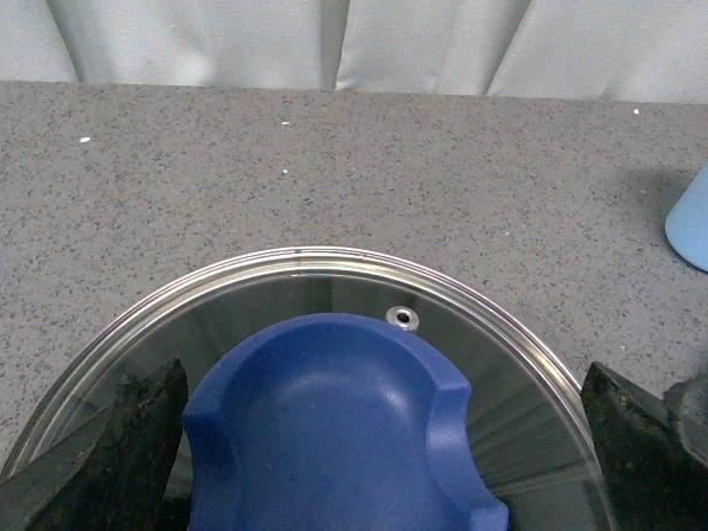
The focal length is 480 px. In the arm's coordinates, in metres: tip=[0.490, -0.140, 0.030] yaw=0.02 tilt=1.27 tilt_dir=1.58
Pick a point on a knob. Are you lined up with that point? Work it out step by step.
Knob: at (337, 450)
Where the gripper would land if lowered vertically: (383, 378)
Offset right in the picture ~ -0.010 m
Offset up in the picture ~ -0.018 m
Picture right, in the arm's axes = (cos(yaw), sin(yaw)) = (cos(0.02), sin(0.02)) = (1.000, 0.020)
Picture up, in the arm's axes = (-sin(yaw), cos(yaw)) = (-0.020, 1.000)
Move = offset right * picture right + offset up * picture up = -0.010 * (1.000, 0.020) + (-0.018) * (-0.020, 1.000) = (-0.010, -0.018) m
Goal = tip + move = (0.490, -0.140) + (-0.010, -0.018) = (0.480, -0.158) m
Length of the move = sqrt((-0.010)**2 + (-0.018)**2) = 0.021 m
Lined up (within 0.02 m)? 0.021 >= 0.02, so no
